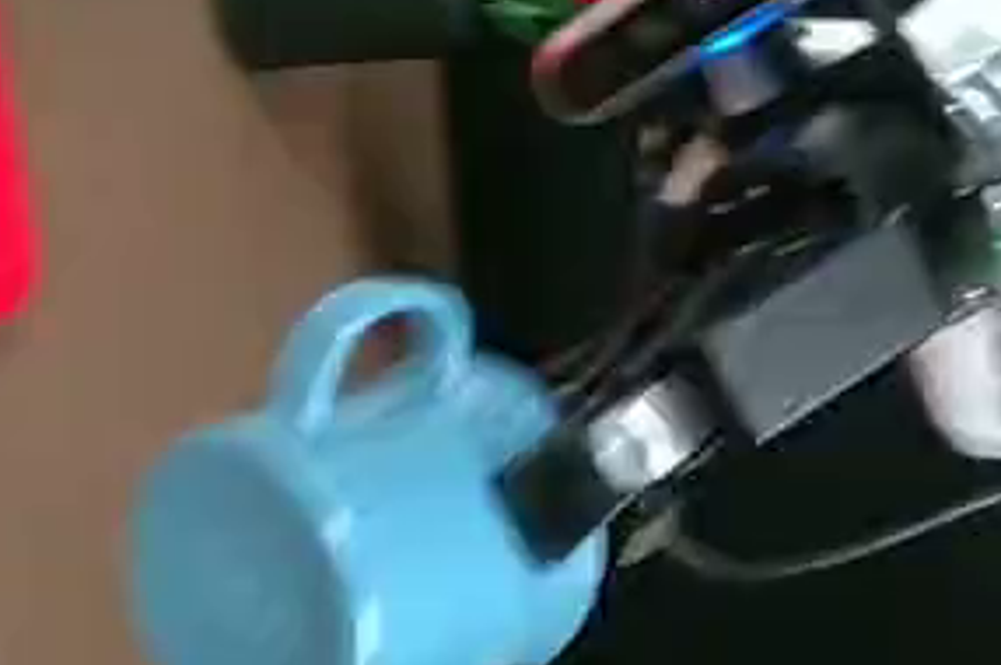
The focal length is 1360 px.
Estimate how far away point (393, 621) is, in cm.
31.8
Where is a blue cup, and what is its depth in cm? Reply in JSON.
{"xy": [334, 568], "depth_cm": 31.1}
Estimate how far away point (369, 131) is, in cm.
118.6
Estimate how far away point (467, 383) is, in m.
0.352
